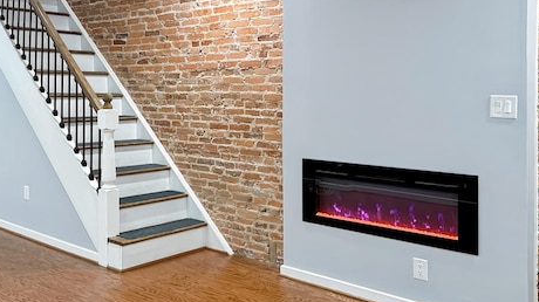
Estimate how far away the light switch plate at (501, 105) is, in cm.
310.8
